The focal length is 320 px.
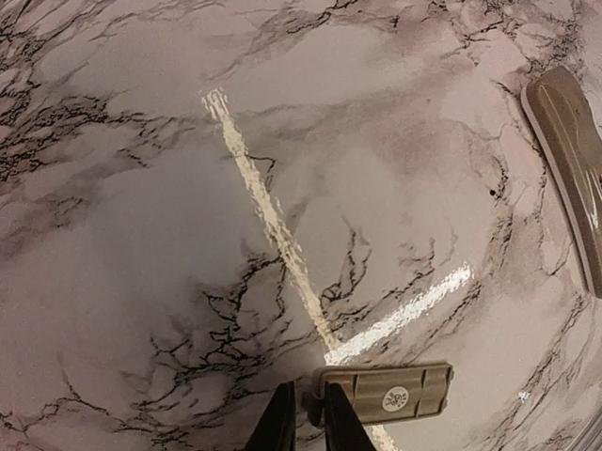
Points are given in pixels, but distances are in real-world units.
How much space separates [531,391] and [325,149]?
0.163 m

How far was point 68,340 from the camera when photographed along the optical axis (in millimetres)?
84

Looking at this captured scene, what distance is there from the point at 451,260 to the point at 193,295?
94 millimetres

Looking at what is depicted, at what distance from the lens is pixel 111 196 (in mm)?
89

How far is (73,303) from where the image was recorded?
0.278 ft

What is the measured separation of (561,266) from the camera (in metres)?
0.131

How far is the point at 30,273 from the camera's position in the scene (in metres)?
0.081

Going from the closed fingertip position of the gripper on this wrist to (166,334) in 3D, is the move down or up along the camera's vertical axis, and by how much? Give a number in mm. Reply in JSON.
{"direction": "up", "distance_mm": 20}

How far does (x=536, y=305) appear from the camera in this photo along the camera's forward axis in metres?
0.126

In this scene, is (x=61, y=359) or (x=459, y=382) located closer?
(x=61, y=359)

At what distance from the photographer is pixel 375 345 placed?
0.349ft

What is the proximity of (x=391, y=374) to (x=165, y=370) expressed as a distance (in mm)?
80

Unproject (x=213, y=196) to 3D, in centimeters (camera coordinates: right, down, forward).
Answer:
(-2.9, -1.1, 9.6)

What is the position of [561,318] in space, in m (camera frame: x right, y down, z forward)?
(0.139, 0.047, 0.131)

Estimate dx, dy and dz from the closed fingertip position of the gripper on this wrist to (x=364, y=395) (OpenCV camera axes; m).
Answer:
(0.020, 0.006, 0.010)

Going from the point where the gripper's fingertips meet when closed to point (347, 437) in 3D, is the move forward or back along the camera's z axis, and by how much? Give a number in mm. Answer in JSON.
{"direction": "back", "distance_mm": 31}

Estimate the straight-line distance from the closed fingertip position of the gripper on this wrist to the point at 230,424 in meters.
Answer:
0.031

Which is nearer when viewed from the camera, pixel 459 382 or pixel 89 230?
pixel 89 230

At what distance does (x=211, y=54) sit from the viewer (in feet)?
0.314

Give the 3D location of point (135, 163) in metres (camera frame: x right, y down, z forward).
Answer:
(-0.055, -0.022, 0.090)

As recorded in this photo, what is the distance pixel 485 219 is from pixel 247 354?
0.348 feet

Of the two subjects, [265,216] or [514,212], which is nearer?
[265,216]

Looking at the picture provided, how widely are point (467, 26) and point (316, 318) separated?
152 millimetres

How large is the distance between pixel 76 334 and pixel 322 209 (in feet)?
0.312

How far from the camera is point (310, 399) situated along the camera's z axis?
0.101m
